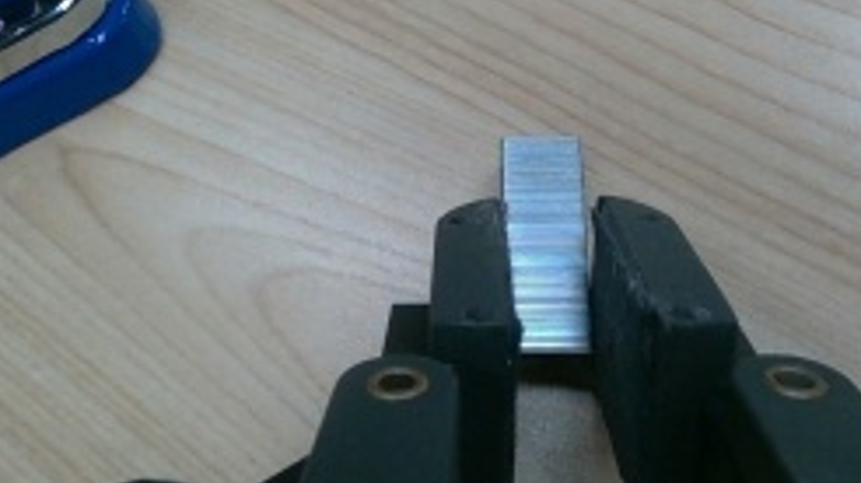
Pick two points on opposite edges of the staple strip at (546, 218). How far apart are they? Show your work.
True span ≈ 2.8 cm
Edge pixels: (546, 138), (546, 351)
Span in pixels = 351 - 138 = 213 px
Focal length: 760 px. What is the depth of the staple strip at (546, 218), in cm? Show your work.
Distance = focal length × true span / span in pixels = 760 × 2.8 / 213 = 10.0 cm
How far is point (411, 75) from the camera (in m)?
0.138
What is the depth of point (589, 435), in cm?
10.2
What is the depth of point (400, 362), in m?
0.070
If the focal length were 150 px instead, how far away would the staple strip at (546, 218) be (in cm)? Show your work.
Distance = focal length × true span / span in pixels = 150 × 2.8 / 213 = 2.0 cm
